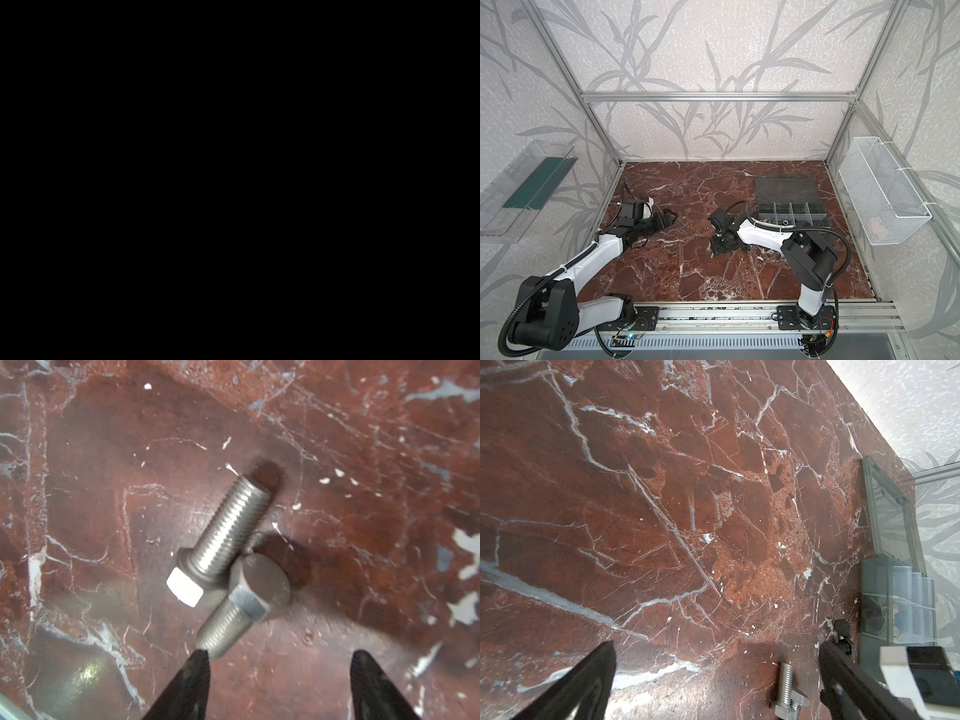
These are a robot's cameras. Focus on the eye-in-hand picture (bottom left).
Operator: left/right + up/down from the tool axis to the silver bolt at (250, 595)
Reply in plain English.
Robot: The move is 1.1 cm left and 2.0 cm up.
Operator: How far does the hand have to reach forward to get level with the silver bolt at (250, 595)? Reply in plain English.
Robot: The silver bolt at (250, 595): 0.9 cm.
